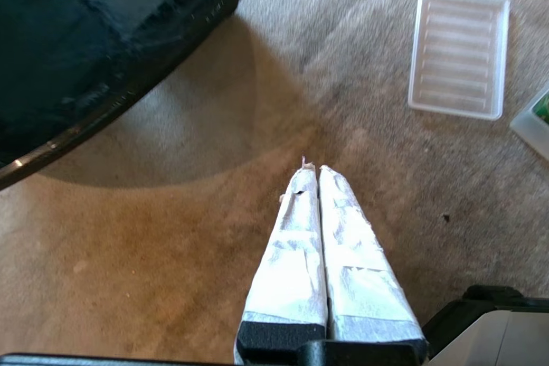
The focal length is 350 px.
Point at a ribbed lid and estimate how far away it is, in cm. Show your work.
Position in the image: (457, 57)
Edge pixels: (412, 53), (506, 60)
Span in pixels = sqrt((506 - 412)**2 + (60 - 53)**2) = 94 px
Real span ~ 19.1 cm
Distance from the camera = focal length * real span / span in pixels = 350 * 19.1 / 94 = 71.1 cm
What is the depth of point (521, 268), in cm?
64.4
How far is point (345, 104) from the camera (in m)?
0.695
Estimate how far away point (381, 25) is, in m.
0.714
